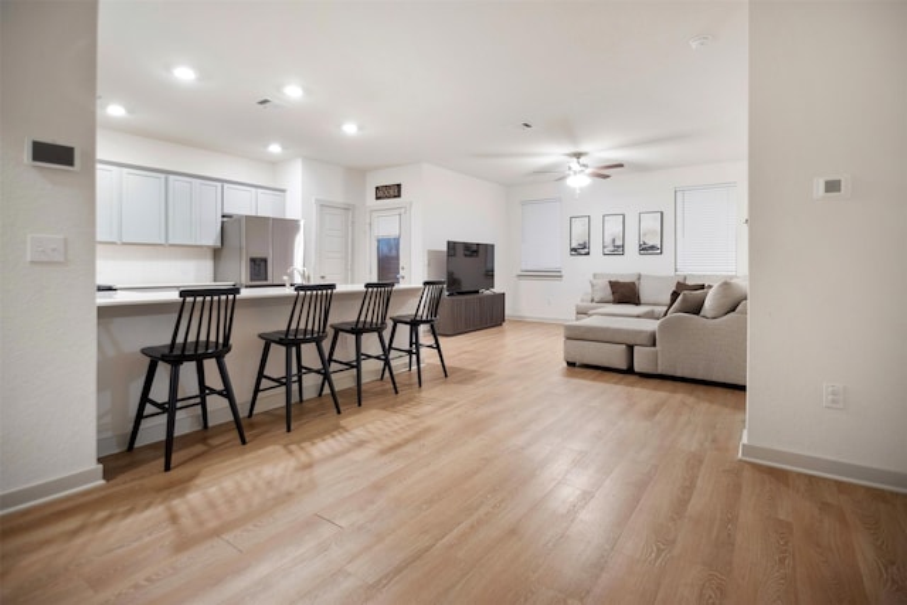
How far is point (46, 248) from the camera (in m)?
2.092
